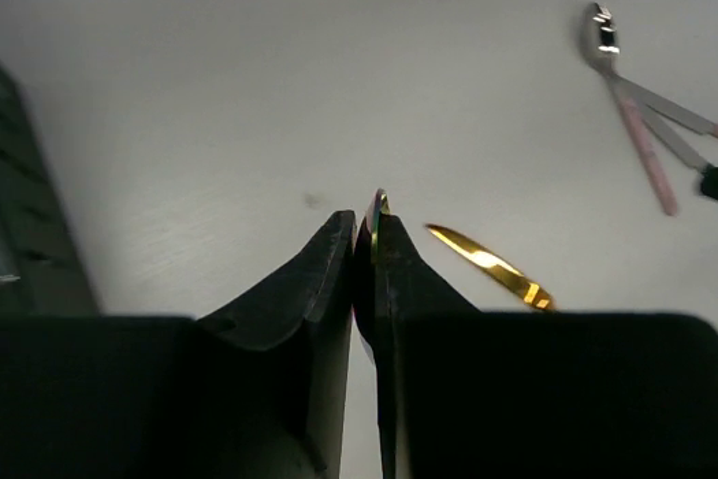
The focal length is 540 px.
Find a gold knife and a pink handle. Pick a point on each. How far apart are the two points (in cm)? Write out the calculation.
Gold knife: at (534, 296), depth ≈ 43.1 cm
Pink handle: at (631, 115), depth ≈ 50.5 cm
Offset across the image ≈ 19.0 cm
Depth offset = 50.5 - 43.1 = 7.4 cm
Total distance = √(offset across the image² + depth offset²) = √(19.0² + 7.4²) = 20.4 cm
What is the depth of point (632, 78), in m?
0.521
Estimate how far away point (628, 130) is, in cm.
50.1
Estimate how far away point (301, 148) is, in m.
0.421
